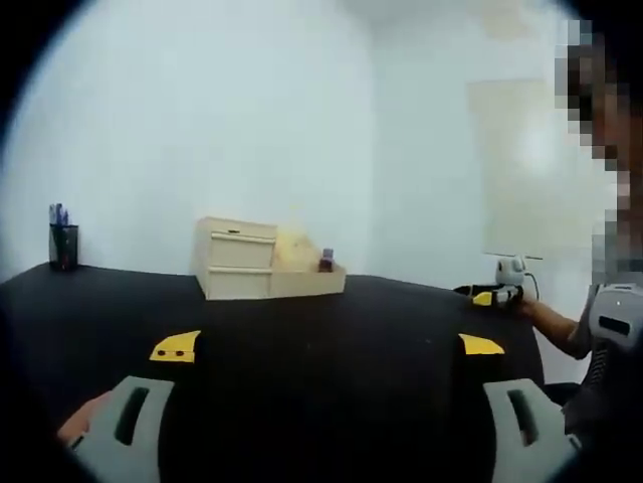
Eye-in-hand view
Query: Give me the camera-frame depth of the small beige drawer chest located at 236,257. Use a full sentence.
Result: In this image, the depth of the small beige drawer chest located at 236,257 is roughly 36.2 cm.
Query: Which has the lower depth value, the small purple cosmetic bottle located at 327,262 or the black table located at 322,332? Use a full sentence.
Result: In this photo, of the small purple cosmetic bottle located at 327,262 and the black table located at 322,332, the one closer to the camera is the black table.
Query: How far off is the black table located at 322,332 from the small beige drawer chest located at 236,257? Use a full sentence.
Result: distance from the small beige drawer chest located at 236,257 to the black table located at 322,332 is roughly 20.5 cm
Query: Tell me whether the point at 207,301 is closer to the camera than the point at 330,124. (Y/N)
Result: Y
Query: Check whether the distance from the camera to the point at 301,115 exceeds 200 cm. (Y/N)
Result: N
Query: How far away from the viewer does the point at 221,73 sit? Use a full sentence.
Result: The photo places the point at 221,73 at a depth of 43.8 cm.
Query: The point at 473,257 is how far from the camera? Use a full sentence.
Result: In camera coordinates, the point at 473,257 has a depth of 62.1 cm.
